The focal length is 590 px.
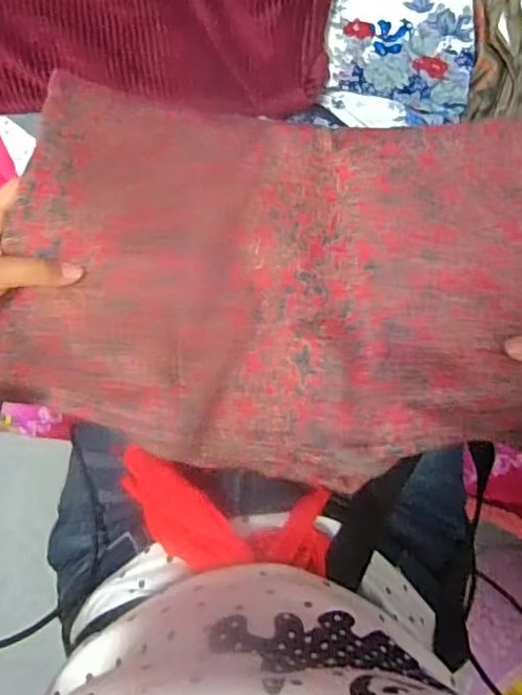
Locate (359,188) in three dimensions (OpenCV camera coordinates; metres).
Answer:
(0.086, -0.143, 0.500)

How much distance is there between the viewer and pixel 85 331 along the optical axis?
16.21 inches

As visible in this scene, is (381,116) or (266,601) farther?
(381,116)

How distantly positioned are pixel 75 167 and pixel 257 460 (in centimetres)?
25.9

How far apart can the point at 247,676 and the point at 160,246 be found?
28.0 centimetres

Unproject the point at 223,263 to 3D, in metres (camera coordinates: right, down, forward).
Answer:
(-0.030, -0.074, 0.484)

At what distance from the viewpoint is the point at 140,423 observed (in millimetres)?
440

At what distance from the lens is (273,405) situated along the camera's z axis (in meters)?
0.494

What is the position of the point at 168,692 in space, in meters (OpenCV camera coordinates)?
(-0.037, 0.135, 0.272)

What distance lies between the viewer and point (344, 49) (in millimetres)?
510

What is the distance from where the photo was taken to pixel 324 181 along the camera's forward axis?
1.693ft

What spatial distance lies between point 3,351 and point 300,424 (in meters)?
0.225

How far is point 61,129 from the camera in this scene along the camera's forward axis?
1.336 ft

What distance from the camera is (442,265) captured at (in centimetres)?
42.3

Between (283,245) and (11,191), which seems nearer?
(11,191)

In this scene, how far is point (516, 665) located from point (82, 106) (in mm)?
1084

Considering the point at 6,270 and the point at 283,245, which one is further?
the point at 283,245

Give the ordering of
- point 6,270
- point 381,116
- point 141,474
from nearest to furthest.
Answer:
point 6,270
point 141,474
point 381,116

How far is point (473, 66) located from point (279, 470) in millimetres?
411

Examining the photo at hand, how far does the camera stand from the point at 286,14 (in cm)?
49.9

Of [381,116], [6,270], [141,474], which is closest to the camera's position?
[6,270]

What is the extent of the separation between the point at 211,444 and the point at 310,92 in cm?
31.5

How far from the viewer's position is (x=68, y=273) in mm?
396
